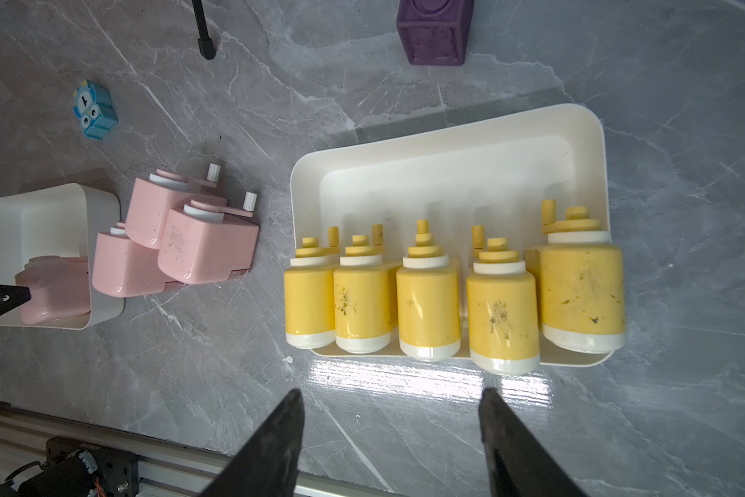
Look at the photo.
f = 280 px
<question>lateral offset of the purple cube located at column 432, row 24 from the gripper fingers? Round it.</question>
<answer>right by 3 cm</answer>
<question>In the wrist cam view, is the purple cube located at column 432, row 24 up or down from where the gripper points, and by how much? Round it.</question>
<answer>up by 14 cm</answer>
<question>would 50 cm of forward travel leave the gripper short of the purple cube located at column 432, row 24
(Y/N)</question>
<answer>N</answer>
